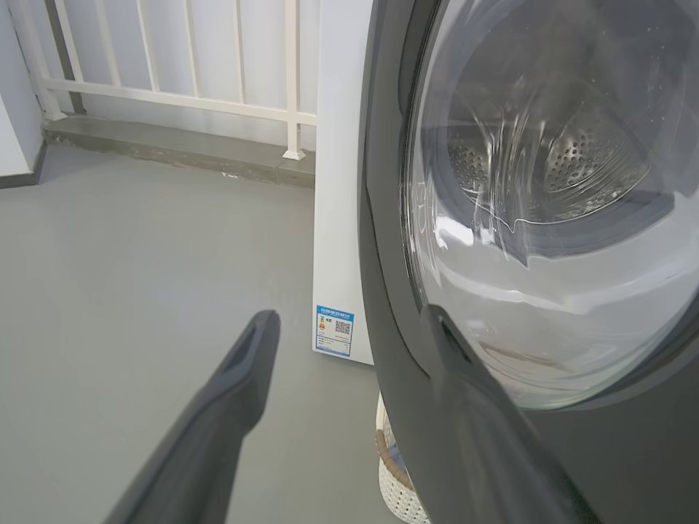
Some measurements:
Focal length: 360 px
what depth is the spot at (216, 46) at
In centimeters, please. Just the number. 116
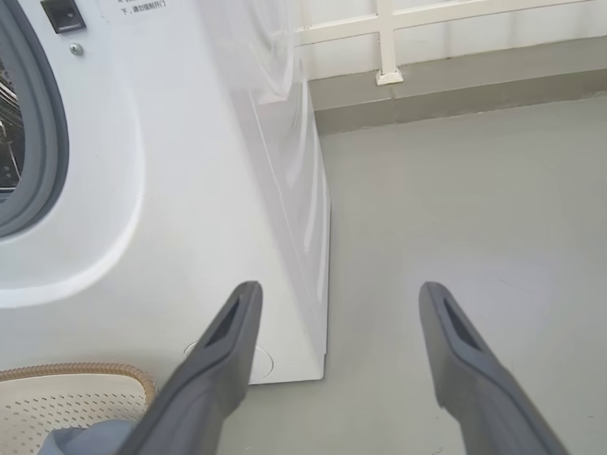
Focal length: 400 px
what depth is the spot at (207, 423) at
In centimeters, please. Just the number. 7
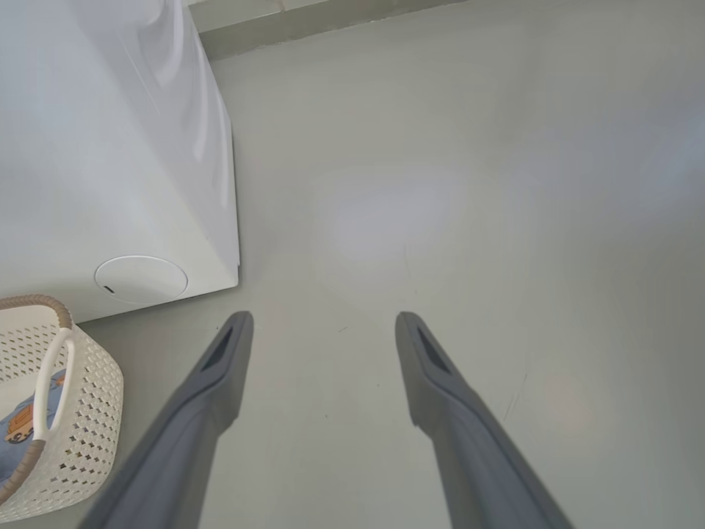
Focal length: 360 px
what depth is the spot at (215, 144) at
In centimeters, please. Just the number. 50
